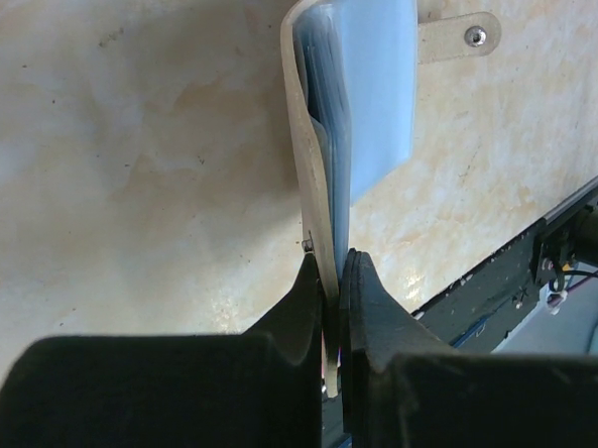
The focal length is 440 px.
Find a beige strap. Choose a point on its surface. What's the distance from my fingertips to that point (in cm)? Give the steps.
Where the fingertips would meet: at (341, 262), depth ≈ 14.9 cm
Beige strap: at (448, 41), depth ≈ 21.5 cm
Ahead = object depth - fingertip depth = 21.5 - 14.9 = 6.6 cm
Right of the fingertips ≈ 5.3 cm
Down from the fingertips ≈ -10.1 cm
Distance = √(ahead² + right² + down²) = √(6.6² + 5.3² + (-10.1)²) = 13.2 cm
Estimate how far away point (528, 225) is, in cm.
42.3
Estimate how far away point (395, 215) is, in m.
0.27
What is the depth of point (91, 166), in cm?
14.1
